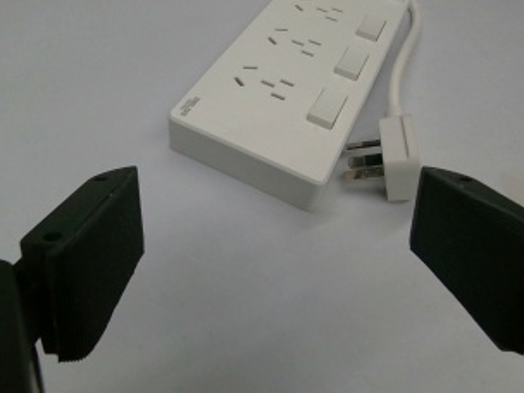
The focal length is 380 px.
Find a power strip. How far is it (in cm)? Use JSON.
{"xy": [262, 121], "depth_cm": 19.1}
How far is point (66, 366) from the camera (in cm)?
14.3
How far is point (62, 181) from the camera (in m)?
0.189
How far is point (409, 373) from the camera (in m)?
0.153
